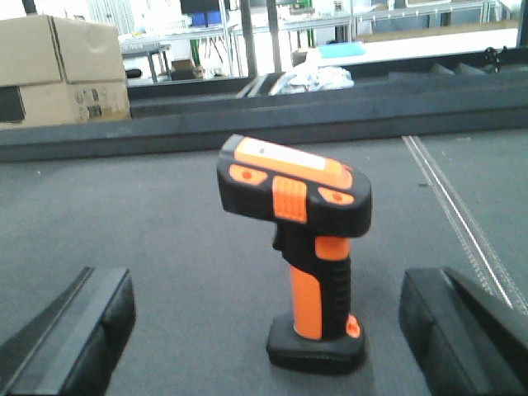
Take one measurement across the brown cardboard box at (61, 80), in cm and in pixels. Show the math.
True size ≈ 21.1 cm
Opposite edges: (57, 18), (65, 123)
Apparent size = √((65 - 57)² + (123 - 18)²) = 105 px
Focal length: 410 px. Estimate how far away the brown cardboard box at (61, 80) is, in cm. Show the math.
Distance from the camera = focal length × true size / apparent size = 410 × 21.1 / 105 = 82.4 cm
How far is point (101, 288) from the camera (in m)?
0.103
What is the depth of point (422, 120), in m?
0.763
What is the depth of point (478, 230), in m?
0.477
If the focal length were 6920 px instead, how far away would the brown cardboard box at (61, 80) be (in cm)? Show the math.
Distance from the camera = focal length × true size / apparent size = 6920 × 21.1 / 105 = 1390.6 cm
